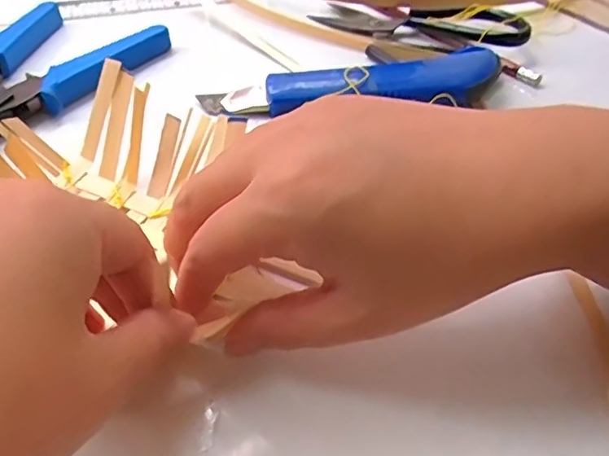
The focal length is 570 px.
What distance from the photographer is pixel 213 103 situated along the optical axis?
1.102 feet

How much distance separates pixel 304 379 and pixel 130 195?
0.128 m

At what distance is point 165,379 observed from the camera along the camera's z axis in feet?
0.683

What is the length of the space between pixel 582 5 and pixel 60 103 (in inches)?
15.23

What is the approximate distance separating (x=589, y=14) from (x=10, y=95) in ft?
1.330

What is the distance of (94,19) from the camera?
41.6cm

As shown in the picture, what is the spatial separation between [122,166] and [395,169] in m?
0.163

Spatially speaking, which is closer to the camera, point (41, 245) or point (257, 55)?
point (41, 245)

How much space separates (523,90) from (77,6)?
33.1 centimetres

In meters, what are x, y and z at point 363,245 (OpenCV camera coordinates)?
(0.017, 0.005, 0.163)

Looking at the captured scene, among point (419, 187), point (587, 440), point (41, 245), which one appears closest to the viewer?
point (41, 245)

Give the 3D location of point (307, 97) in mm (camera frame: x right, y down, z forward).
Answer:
(2, -75, 323)

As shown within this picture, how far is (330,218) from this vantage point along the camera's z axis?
161 millimetres

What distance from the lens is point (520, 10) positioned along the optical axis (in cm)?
42.9

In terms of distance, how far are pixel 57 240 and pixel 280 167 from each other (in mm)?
66

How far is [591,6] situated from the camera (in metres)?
0.436

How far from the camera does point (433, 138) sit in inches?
6.73

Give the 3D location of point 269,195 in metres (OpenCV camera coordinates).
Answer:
(-0.010, -0.009, 0.165)

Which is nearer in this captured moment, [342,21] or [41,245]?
[41,245]

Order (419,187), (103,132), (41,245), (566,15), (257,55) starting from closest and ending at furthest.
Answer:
(41,245), (419,187), (103,132), (257,55), (566,15)

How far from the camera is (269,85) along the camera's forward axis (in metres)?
0.326

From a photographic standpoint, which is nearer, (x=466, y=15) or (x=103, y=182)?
(x=103, y=182)

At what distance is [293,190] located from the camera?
0.162 meters
